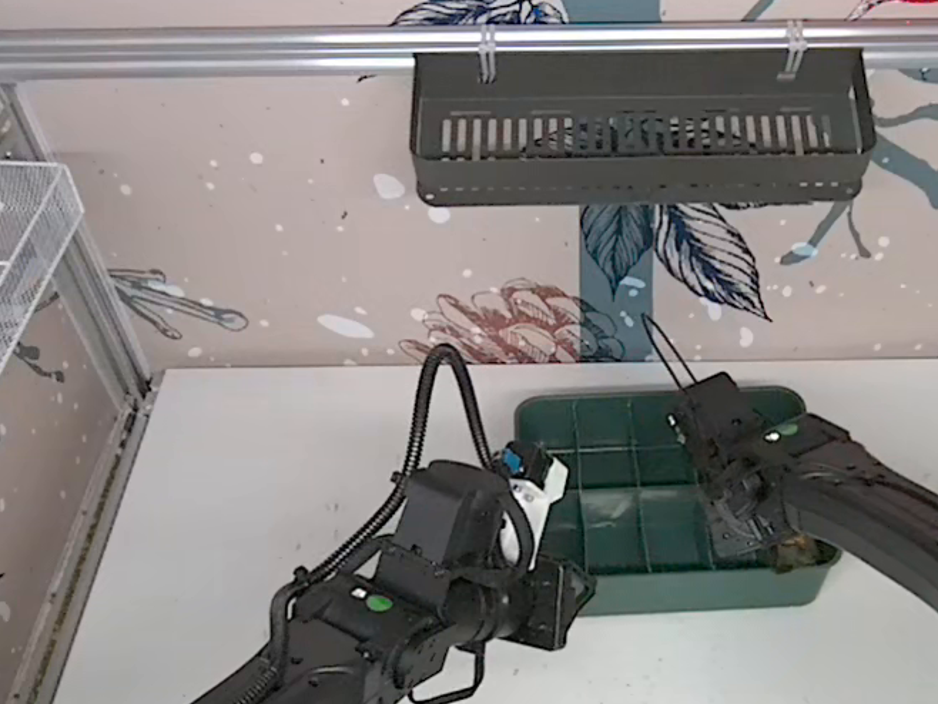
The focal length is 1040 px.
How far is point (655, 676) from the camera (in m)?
0.978
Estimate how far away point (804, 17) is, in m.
0.946
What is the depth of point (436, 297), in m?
1.194
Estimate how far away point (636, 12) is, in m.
0.954
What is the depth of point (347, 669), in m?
0.569
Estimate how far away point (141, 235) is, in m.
1.107
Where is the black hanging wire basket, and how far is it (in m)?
(505, 140), 1.068 m
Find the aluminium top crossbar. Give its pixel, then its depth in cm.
(756, 47), 92.2 cm
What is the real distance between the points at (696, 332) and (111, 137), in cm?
66.5
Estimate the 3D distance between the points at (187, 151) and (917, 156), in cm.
74.4
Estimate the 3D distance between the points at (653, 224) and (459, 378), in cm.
48.0
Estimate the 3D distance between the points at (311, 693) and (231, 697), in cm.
4.1
